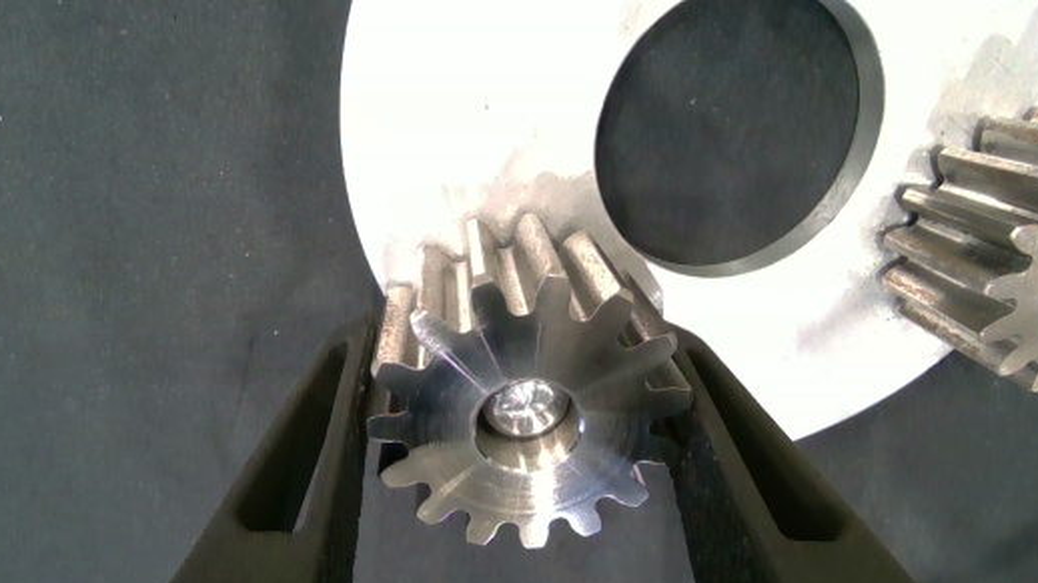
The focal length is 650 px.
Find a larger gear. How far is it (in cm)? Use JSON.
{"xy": [522, 409], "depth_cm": 10.7}
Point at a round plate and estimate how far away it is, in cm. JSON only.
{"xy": [457, 139], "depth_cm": 11.4}
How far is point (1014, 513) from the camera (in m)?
0.170
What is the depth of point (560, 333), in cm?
9.7
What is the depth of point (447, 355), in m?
0.099
